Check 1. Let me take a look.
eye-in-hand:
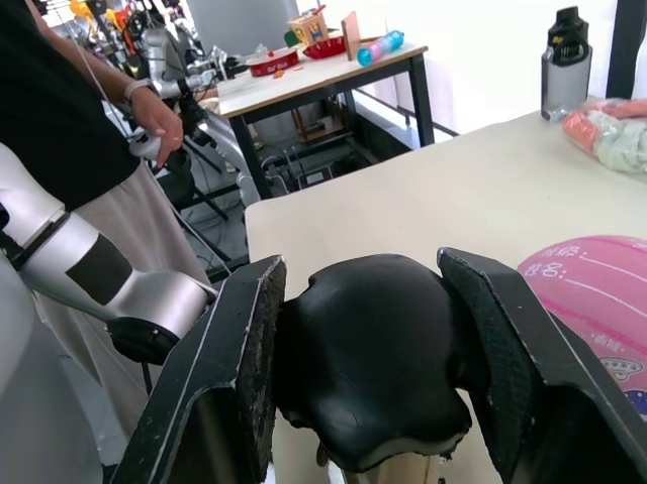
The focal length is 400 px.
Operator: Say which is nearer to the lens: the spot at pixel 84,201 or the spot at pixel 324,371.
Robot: the spot at pixel 324,371
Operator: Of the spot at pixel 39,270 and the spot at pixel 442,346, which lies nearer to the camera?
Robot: the spot at pixel 442,346
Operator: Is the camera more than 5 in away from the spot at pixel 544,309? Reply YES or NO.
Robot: NO
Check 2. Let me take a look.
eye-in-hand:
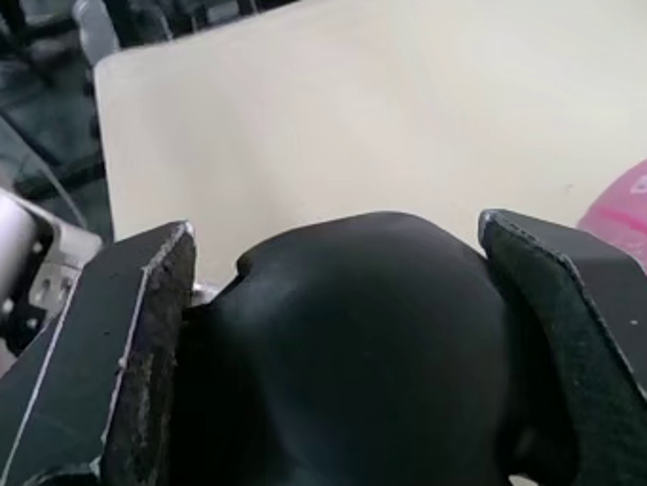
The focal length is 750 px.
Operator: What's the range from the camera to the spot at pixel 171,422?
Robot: 3.2 in
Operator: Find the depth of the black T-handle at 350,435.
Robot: 2.9 in
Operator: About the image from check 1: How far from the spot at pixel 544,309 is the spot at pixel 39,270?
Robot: 14.2 in
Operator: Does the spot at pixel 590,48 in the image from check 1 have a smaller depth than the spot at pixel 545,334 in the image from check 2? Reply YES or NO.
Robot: NO
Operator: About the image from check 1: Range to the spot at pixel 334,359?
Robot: 2.8 in
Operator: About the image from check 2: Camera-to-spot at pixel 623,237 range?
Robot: 12.4 in
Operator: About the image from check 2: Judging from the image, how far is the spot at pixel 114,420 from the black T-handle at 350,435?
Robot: 0.9 in
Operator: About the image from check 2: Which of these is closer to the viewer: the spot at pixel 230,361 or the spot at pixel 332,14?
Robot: the spot at pixel 230,361
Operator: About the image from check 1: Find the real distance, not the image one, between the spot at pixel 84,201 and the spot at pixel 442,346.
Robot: 32.6 in
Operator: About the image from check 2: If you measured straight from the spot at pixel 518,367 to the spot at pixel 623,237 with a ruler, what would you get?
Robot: 10.2 in
